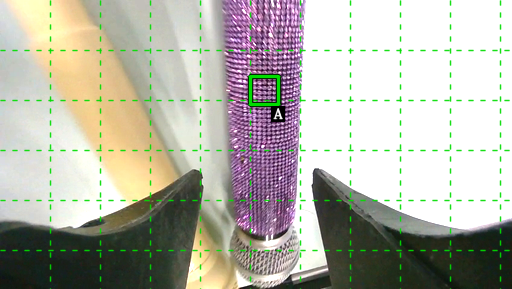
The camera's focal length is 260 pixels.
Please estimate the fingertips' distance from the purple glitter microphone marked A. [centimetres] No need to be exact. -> Around 5cm
